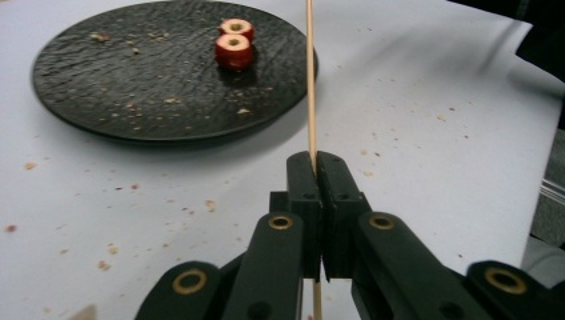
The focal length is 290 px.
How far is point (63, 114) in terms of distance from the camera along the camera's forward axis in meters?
0.169

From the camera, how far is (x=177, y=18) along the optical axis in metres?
0.281

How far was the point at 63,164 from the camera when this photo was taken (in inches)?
6.81

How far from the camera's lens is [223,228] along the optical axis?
0.508 ft

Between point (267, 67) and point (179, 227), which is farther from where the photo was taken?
point (267, 67)

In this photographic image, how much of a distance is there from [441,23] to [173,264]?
1.361 feet

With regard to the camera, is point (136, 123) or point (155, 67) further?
point (155, 67)

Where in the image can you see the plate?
(135, 87)

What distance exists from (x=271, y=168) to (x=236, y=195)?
29 mm

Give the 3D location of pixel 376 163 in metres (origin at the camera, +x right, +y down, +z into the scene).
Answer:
(0.063, 0.002, 0.196)

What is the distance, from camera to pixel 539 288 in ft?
0.177

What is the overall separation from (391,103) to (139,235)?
210 millimetres

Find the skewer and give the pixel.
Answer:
[309,80]

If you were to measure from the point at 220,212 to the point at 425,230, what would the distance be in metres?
0.116

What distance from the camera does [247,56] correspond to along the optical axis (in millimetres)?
235

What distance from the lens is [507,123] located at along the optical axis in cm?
23.8

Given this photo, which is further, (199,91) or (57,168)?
(199,91)

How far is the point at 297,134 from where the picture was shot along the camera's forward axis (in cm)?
20.9

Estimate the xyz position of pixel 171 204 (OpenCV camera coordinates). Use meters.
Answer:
(-0.063, 0.025, 0.162)
